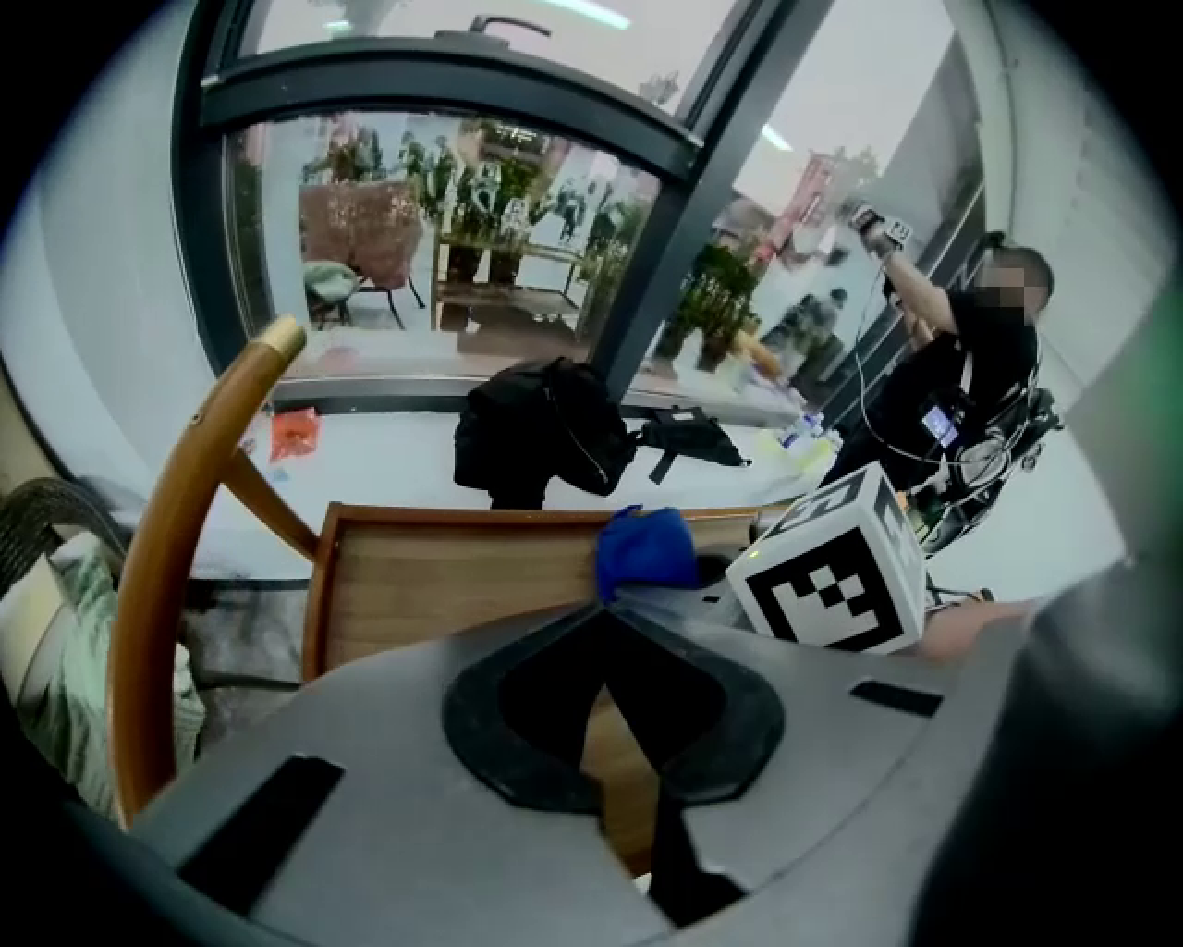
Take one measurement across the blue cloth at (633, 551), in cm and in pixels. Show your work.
Physical size: about 7.3 cm
Edges: (598, 558), (692, 541)
Apparent size = sqrt((692 - 598)^2 + (558 - 541)^2) = 96 px
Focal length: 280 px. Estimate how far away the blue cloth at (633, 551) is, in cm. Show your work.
Distance from the camera = focal length * physical size / apparent size = 280 * 7.3 / 96 = 21.3 cm
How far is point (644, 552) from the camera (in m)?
0.201
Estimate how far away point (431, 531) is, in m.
0.198
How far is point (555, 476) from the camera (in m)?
0.622
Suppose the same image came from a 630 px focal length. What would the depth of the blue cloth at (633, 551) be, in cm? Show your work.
Distance from the camera = focal length * physical size / apparent size = 630 * 7.3 / 96 = 47.9 cm
